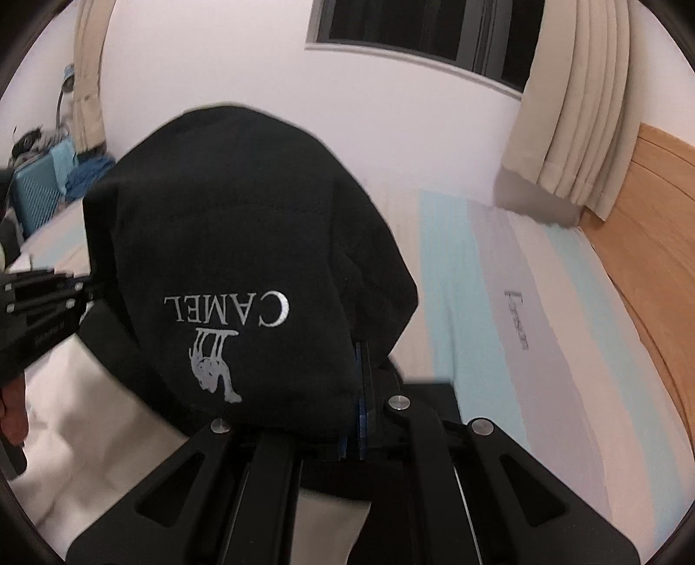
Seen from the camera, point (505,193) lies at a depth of 72.1 cm.
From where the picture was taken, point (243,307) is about 6.6 cm away.
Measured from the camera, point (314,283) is 7.1 cm away.
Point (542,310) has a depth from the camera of 44.4 cm.
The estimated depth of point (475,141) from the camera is 64.5 cm.
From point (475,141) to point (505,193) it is 19.8 cm.
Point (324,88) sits 60.5 cm from the camera.
